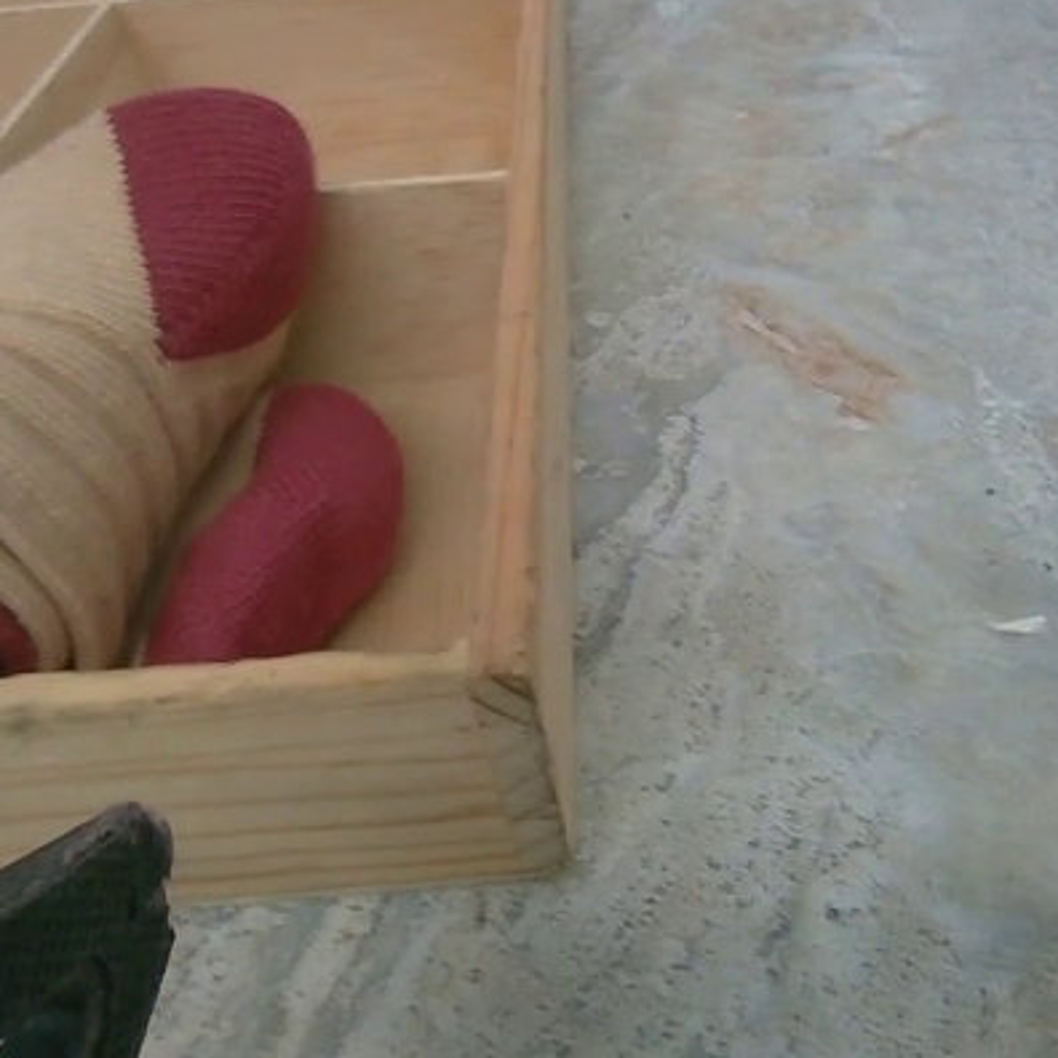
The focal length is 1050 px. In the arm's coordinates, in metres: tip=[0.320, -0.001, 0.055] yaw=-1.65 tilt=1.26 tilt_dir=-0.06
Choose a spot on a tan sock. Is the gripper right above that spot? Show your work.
Tan sock: at (28, 402)
Where the gripper would land: (694, 1049)
Error right in the picture ≈ -0.087 m
Error up in the picture ≈ 0.063 m
Picture right, in the arm's axes = (cos(yaw), sin(yaw)) = (cos(-1.65), sin(-1.65)) = (-0.079, -0.997)
Picture up, in the arm's axes = (-sin(yaw), cos(yaw)) = (0.997, -0.079)
Move = error right × picture right + error up × picture up = -0.087 × (-0.079, -0.997) + 0.063 × (0.997, -0.079) = (0.070, 0.082) m
New position = tip + move = (0.320, -0.001) + (0.070, 0.082) = (0.390, 0.081) m
Length of the move = √(0.070² + 0.082²) = 0.108 m
Lined up (within 0.02 m)? 0.108 ≥ 0.02, so no
